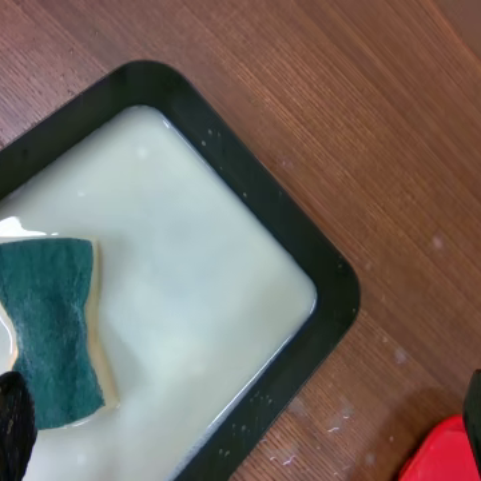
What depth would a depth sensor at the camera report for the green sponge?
around 20 centimeters
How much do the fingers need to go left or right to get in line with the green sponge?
9 centimeters to the left
